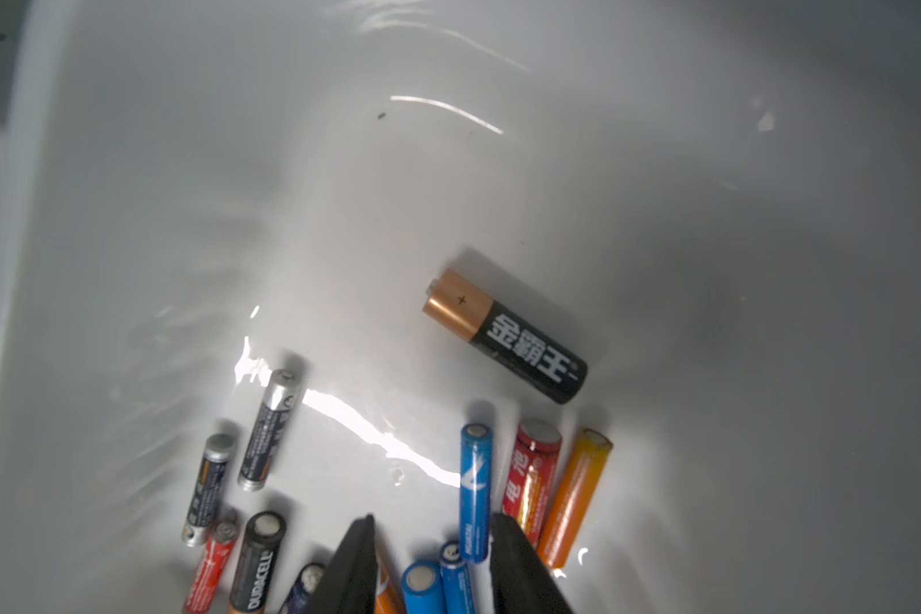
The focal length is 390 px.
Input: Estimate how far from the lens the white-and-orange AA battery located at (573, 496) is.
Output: The white-and-orange AA battery located at (573, 496) sits 122 mm from the camera.
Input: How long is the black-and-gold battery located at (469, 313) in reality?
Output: From one end to the other, the black-and-gold battery located at (469, 313) is roughly 50 mm.
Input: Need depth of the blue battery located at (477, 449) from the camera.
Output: From the viewpoint of this photo, the blue battery located at (477, 449) is 123 mm away.
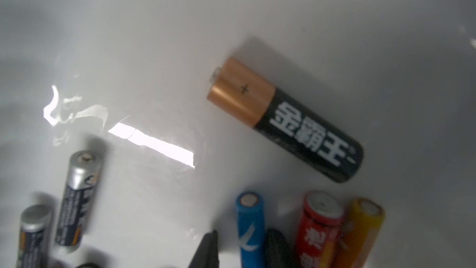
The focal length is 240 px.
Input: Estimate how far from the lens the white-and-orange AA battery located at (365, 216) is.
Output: The white-and-orange AA battery located at (365, 216) sits 78 mm from the camera.
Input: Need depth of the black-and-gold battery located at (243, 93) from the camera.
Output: From the viewpoint of this photo, the black-and-gold battery located at (243, 93) is 64 mm away.
